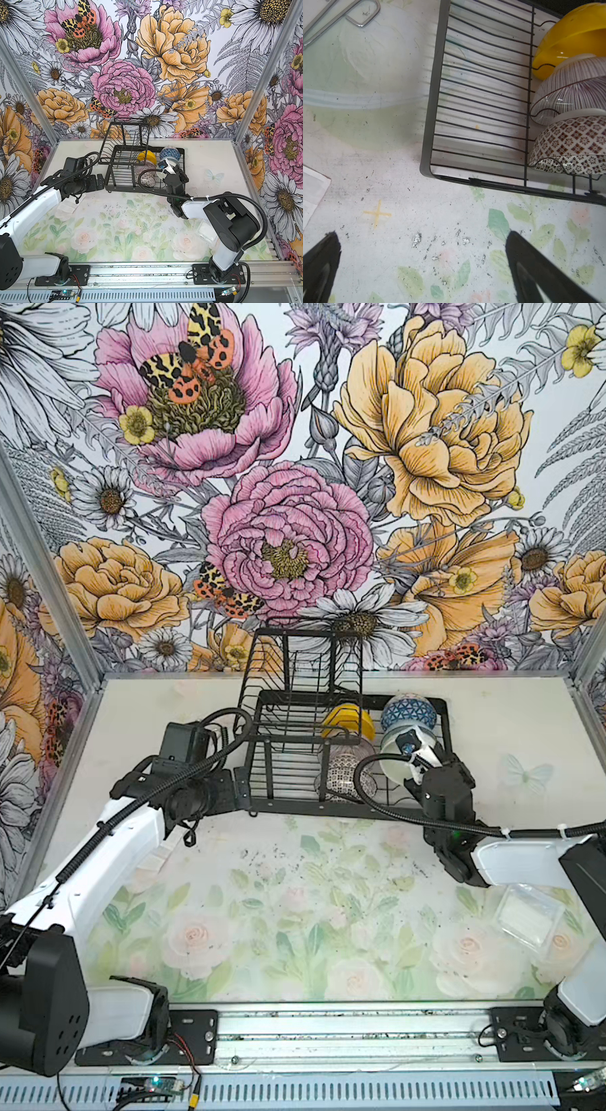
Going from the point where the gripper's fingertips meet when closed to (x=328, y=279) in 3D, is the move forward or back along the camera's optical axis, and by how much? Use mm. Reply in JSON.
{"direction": "back", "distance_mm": 20}

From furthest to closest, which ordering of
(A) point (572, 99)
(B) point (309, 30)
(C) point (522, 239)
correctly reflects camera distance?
(A) point (572, 99) → (B) point (309, 30) → (C) point (522, 239)

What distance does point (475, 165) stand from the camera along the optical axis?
0.26 meters

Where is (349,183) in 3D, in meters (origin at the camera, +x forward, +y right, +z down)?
(0.187, -0.126, 0.036)

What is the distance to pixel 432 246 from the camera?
0.735ft

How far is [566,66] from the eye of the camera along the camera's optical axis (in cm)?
23.5

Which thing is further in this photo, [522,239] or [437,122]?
[437,122]

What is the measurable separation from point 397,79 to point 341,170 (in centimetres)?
13.1

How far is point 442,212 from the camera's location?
23.3 centimetres

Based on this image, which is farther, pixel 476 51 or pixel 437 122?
pixel 476 51

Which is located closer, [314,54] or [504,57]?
[314,54]

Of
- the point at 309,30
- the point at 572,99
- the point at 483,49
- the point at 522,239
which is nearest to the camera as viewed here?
the point at 522,239

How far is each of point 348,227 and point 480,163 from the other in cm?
19.1

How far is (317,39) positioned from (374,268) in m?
0.27

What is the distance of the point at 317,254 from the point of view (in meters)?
0.07

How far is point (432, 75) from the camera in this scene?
0.24 metres

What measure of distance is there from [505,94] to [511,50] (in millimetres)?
73

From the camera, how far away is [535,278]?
84 millimetres

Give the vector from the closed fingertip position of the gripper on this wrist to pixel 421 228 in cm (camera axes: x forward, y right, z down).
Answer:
(12.6, -2.6, 4.5)

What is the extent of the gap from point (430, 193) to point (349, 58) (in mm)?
195

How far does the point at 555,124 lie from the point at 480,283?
0.730ft

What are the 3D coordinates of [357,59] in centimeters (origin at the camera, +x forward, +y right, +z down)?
(20.0, -12.6, -11.3)

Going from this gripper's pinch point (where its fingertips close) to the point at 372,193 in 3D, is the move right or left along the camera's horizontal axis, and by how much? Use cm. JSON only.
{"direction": "left", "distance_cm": 8.4}

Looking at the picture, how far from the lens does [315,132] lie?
0.574 feet

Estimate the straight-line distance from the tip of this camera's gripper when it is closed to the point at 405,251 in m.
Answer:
0.14

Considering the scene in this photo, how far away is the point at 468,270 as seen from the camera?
0.797ft

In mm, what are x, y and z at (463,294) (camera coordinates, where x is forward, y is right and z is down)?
(238, 9, 177)
